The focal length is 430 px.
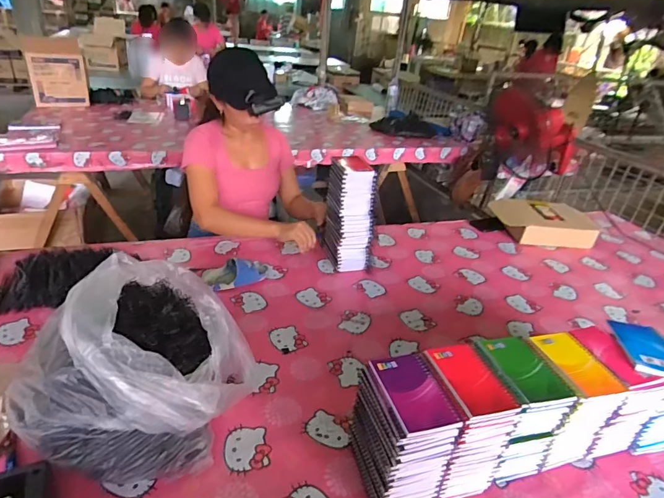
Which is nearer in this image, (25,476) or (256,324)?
(25,476)

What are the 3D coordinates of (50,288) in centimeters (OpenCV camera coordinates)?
(-63.7, 8.9, 95.0)

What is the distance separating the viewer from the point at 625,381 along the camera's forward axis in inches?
27.92

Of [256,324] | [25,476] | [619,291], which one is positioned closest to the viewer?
[25,476]

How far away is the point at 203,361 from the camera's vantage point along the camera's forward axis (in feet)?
2.432

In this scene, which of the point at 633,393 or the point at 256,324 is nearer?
the point at 633,393

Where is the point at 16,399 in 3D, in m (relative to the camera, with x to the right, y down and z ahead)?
(-0.460, 0.219, 0.614)

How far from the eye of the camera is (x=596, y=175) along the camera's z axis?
2.032m

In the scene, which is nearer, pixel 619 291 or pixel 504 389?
pixel 504 389

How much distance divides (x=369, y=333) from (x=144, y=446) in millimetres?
534

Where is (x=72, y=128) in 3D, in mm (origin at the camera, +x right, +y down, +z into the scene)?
(-1502, -700, 2415)

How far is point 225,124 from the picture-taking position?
134.5cm

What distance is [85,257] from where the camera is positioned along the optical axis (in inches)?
41.74

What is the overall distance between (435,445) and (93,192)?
2199mm

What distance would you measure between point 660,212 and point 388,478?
6.050 ft

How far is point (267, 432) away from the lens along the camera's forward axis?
74.4 centimetres

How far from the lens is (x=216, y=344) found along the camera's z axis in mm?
767

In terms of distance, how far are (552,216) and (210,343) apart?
1.344 m

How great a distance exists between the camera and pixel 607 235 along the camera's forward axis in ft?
5.541

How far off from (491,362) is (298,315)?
470 millimetres

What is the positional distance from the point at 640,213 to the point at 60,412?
2.168 metres

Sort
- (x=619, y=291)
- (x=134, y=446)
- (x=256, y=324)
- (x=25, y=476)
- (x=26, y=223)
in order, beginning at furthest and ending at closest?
1. (x=26, y=223)
2. (x=619, y=291)
3. (x=256, y=324)
4. (x=134, y=446)
5. (x=25, y=476)

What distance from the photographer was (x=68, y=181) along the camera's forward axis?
209.5cm
